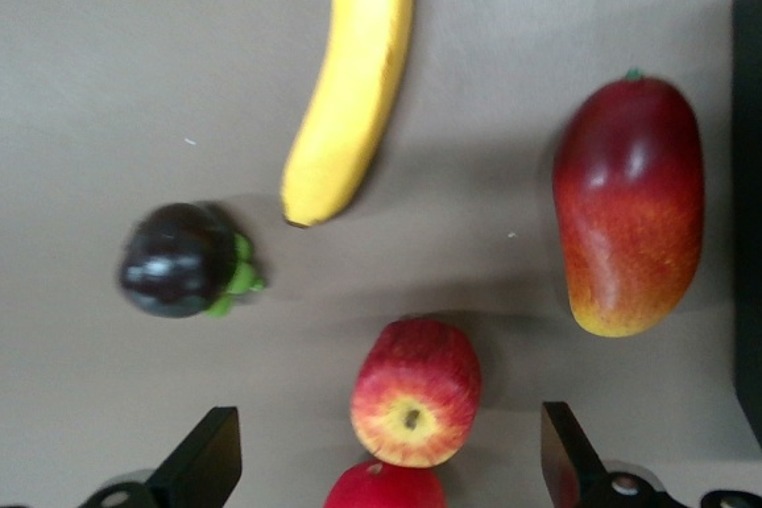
Quick one: fingertip distance to the apple located at 417,387? Give it in inches. Leave out the unit. 3.1
